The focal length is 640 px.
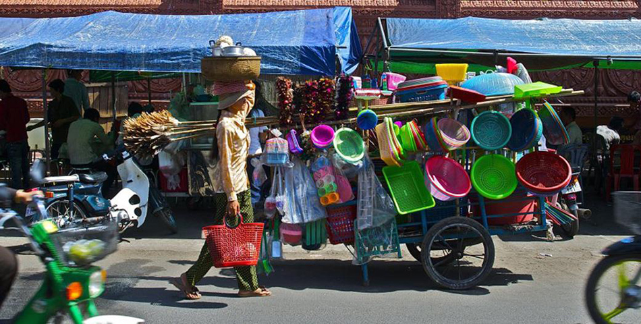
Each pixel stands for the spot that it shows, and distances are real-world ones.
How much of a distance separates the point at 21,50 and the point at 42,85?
35.6 inches

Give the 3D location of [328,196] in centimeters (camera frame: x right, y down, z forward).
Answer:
(8, 32, 581)

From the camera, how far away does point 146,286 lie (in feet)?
20.0

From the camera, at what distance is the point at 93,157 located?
29.6ft

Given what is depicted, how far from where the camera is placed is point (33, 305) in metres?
3.61

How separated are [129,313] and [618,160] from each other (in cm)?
904

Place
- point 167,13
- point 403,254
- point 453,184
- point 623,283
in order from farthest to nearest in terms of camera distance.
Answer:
point 167,13 > point 403,254 > point 453,184 > point 623,283

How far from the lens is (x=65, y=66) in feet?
27.7

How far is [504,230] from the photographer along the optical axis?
236 inches

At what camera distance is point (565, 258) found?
738 centimetres

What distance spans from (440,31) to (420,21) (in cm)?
53

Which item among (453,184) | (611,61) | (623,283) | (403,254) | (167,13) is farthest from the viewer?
(167,13)

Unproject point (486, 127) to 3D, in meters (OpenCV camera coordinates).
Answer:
(1.52, -0.32, 5.89)

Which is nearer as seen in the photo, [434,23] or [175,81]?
[434,23]

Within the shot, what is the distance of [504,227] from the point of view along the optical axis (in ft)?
19.7

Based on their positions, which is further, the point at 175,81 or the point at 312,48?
the point at 175,81

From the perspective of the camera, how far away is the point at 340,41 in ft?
31.2

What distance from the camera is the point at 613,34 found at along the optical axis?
31.8 feet

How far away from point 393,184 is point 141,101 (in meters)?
10.4

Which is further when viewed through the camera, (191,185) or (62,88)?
(62,88)

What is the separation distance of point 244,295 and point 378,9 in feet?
35.4

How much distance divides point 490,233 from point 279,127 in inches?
86.5

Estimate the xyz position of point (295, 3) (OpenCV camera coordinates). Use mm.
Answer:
(-595, -3720, 15039)
